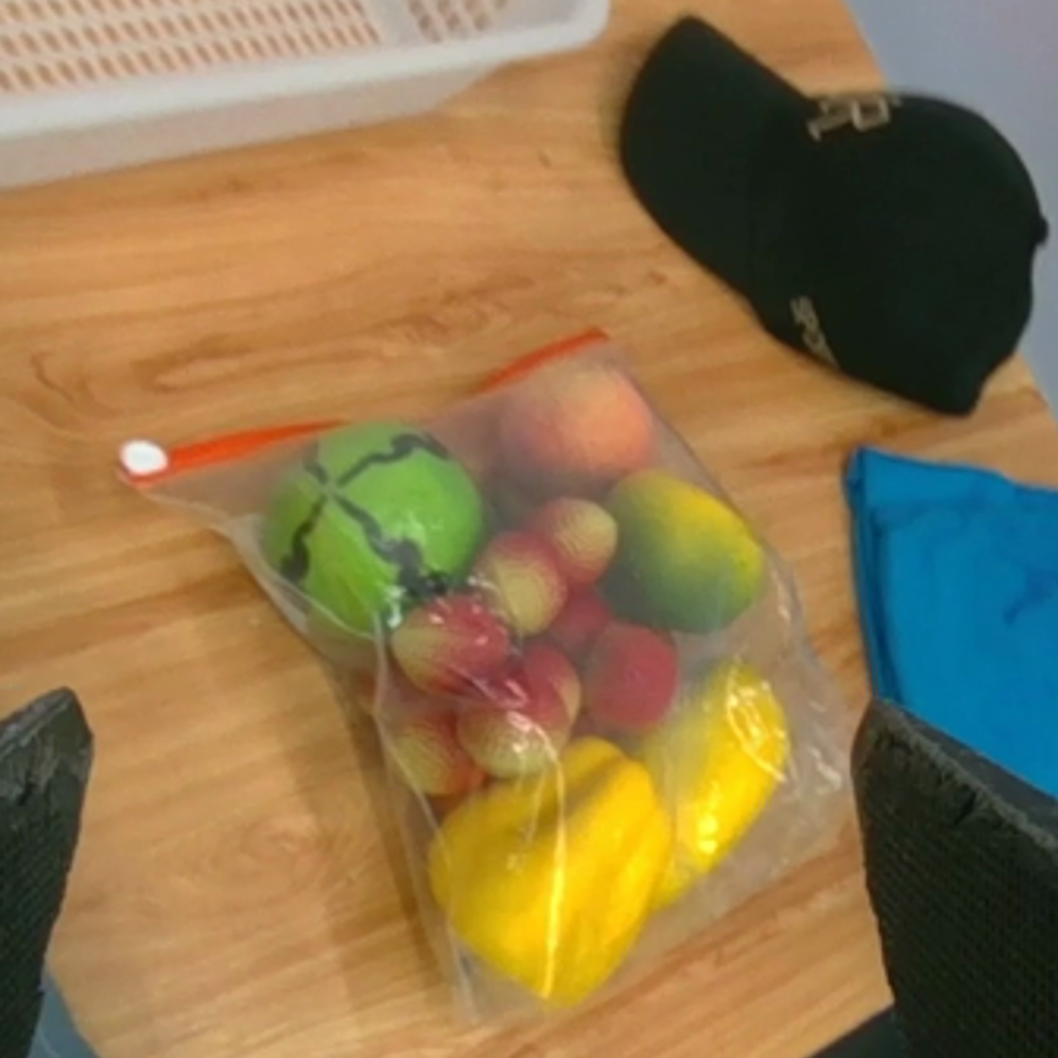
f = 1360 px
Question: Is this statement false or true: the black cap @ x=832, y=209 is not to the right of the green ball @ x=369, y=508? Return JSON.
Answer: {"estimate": "false"}

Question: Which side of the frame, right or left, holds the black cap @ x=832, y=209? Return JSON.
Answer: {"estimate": "right"}

